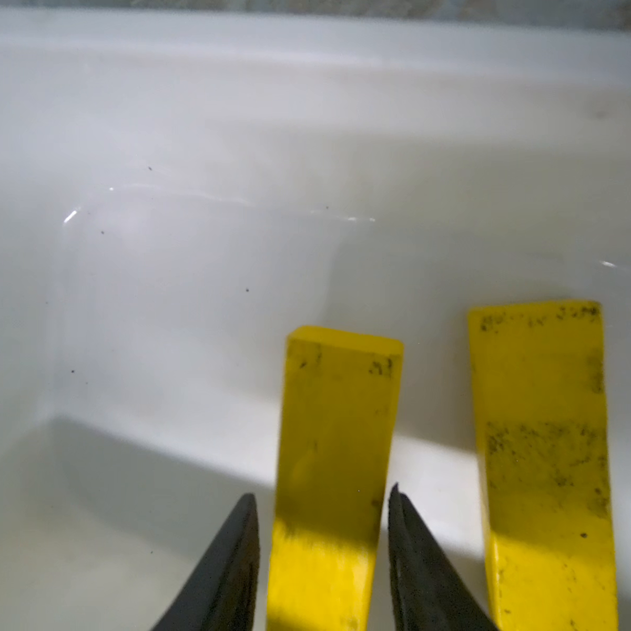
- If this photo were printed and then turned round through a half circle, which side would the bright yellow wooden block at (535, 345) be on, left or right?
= left
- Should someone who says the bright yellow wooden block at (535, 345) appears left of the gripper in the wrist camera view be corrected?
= yes
